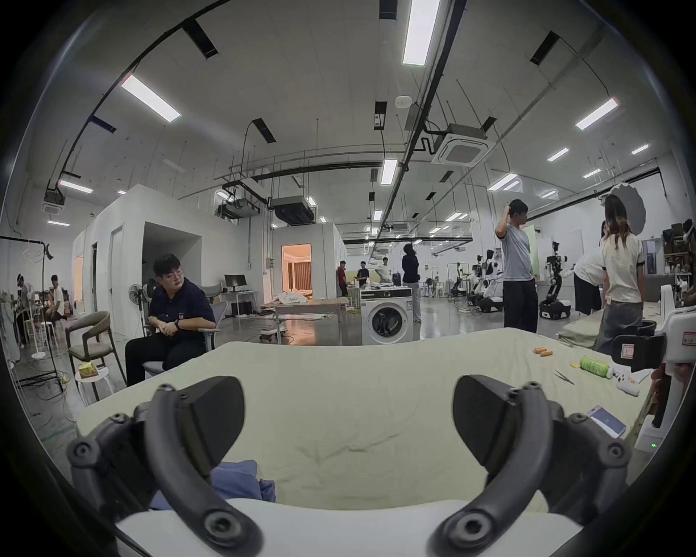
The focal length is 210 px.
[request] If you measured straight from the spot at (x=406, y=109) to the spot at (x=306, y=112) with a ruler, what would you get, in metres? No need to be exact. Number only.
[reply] 2.65
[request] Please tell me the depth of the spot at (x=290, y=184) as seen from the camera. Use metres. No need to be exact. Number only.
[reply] 7.66
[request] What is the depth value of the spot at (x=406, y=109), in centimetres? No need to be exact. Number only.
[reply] 410
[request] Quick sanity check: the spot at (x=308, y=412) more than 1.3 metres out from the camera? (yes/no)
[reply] no
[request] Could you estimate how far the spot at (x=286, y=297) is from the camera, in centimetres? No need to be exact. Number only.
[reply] 235
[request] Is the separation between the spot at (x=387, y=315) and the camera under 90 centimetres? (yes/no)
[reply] no
